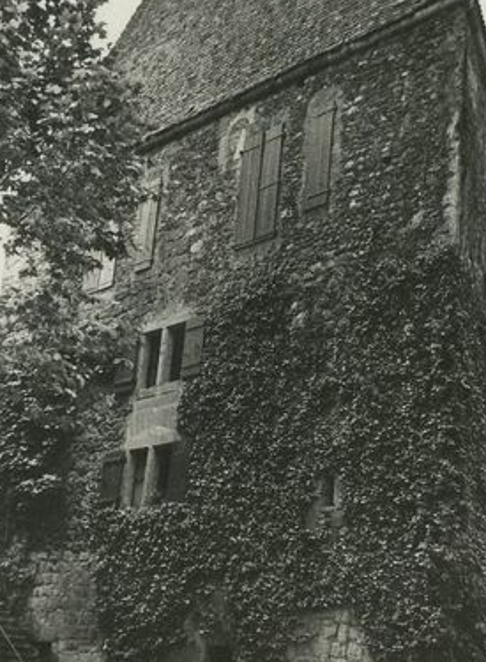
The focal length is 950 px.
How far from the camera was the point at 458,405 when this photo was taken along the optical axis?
434 inches

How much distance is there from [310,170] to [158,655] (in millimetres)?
7008

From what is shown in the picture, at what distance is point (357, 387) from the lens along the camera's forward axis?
463 inches

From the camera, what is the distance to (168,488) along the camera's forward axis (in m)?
13.6

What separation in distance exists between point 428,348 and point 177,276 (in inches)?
206

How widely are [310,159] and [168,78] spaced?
5142mm

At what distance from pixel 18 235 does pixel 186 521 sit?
4.44 metres

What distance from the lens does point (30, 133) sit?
35.6 ft

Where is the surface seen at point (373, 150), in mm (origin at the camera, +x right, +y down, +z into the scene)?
(1794, -2470, 13002)

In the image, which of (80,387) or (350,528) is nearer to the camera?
(350,528)

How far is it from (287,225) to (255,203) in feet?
2.76

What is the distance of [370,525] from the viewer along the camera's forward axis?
10957 mm

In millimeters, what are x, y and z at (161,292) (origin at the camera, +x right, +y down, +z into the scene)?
(-1285, -620, 15370)

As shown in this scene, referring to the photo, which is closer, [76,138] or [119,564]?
[76,138]

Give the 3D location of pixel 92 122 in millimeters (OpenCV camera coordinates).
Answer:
(-1708, -2385, 11100)

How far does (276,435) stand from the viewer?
12.4 meters

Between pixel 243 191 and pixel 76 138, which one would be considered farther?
pixel 243 191

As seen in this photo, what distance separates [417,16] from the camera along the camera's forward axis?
42.9ft

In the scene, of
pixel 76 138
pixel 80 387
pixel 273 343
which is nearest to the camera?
pixel 76 138

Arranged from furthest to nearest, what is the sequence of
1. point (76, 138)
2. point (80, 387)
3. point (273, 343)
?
point (80, 387) > point (273, 343) > point (76, 138)

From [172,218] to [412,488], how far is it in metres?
6.99

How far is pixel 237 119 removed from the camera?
15.4 m

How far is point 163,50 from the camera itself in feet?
60.9
